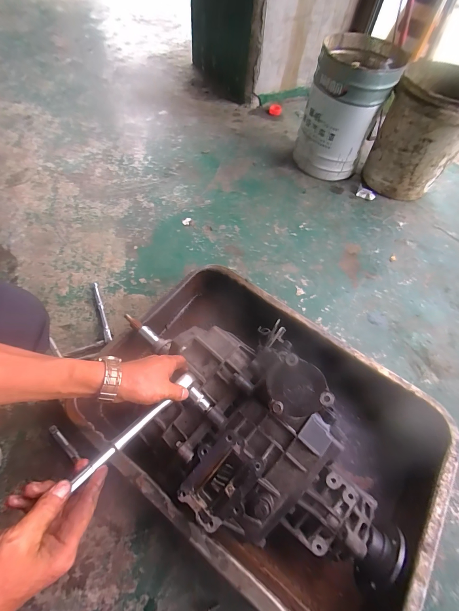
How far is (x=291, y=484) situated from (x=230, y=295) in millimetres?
397

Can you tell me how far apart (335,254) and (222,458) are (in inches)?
26.11

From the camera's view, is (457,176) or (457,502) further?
(457,176)

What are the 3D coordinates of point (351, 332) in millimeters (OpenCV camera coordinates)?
(310, 70, 717)

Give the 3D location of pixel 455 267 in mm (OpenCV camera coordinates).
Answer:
(686, -116, 853)

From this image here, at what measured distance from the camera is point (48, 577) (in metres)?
0.241

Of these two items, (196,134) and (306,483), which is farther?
(196,134)

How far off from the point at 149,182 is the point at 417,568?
3.681 ft

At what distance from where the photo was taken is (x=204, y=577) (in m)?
0.463

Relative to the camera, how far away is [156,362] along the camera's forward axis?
1.215 feet

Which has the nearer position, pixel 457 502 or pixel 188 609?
pixel 188 609

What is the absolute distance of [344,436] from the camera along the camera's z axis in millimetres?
585

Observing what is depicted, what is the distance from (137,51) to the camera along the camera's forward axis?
4.817ft

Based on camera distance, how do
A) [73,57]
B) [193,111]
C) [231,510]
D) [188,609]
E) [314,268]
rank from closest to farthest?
[231,510] → [188,609] → [314,268] → [193,111] → [73,57]

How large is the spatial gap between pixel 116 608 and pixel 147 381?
0.406 metres

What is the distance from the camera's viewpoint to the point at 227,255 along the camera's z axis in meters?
0.829

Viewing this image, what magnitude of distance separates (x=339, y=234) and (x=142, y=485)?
2.755 ft

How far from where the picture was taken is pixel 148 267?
2.570 feet

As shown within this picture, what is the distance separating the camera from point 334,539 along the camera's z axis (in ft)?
1.327

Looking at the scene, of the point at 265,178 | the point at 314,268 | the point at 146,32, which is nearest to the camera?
the point at 314,268

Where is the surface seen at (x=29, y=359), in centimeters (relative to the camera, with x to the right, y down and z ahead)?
(-21.3, 5.7, 29.9)

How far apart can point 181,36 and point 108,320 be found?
178.5cm

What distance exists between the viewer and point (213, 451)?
42.7cm
